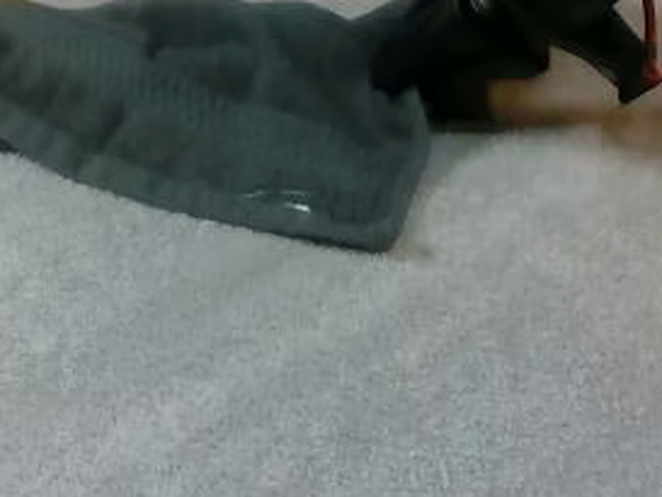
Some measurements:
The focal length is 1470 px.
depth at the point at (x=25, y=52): 0.648 m
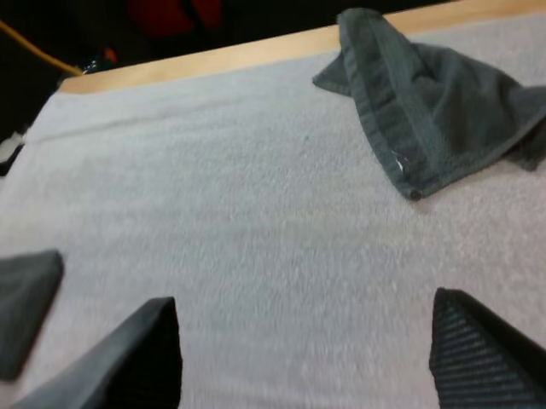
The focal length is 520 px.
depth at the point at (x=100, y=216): 0.662 m
